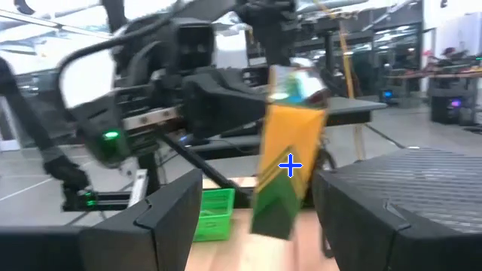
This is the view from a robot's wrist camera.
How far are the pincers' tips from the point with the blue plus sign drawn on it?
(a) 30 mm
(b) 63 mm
(a)
